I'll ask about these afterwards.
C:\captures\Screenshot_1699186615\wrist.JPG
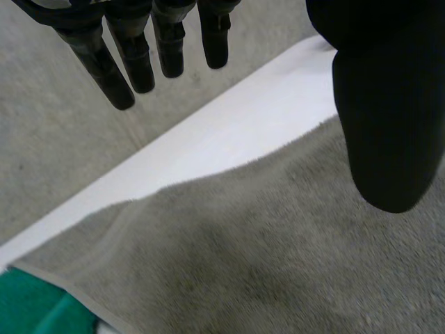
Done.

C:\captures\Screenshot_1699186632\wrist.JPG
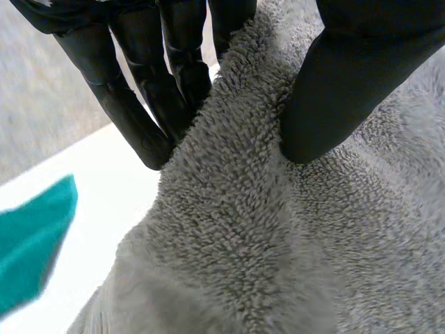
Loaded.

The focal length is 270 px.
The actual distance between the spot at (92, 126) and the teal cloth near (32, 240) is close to 37.6 centimetres.
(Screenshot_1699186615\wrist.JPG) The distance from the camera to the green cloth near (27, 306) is 22.3 centimetres.
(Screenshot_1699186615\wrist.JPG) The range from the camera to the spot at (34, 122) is 49.3 centimetres.
